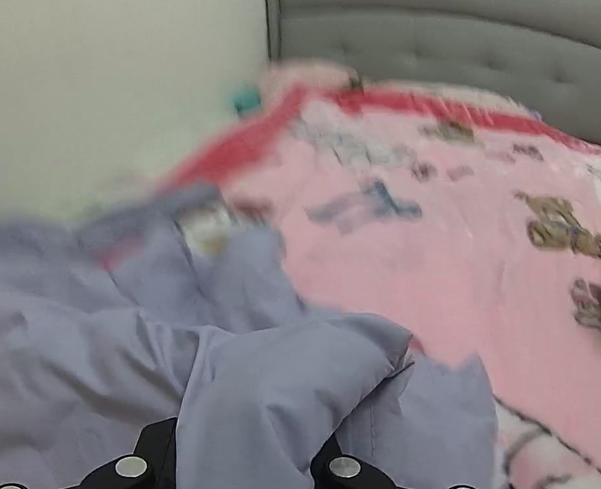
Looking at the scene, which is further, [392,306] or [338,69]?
[338,69]

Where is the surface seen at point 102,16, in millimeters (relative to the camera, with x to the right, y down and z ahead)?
(-468, -608, 821)

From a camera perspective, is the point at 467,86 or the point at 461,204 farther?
the point at 467,86

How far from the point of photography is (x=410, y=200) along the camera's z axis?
2.087 feet

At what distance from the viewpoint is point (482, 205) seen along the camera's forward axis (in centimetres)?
62.7

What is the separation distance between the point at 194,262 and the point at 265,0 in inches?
63.39

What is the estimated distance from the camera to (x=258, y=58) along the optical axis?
1589 mm

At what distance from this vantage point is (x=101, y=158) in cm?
92.5

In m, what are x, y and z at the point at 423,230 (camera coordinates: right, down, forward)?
(0.175, -0.023, 0.555)

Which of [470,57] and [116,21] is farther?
[470,57]

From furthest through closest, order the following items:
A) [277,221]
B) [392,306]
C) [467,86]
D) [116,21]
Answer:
[467,86] → [116,21] → [277,221] → [392,306]

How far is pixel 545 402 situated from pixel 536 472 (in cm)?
7.9

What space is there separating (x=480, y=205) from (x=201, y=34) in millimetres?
1057

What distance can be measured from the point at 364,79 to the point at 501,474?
63.00 inches

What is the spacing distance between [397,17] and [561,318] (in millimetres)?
1432

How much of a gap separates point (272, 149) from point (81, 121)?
468mm

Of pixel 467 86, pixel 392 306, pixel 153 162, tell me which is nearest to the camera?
pixel 392 306

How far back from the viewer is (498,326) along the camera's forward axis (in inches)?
15.33

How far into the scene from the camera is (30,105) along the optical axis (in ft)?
2.273

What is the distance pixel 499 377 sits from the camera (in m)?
0.329

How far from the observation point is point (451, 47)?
1.376 m

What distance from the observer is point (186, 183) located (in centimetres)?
74.3

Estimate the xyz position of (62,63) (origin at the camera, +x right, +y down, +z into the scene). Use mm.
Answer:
(-525, -448, 749)
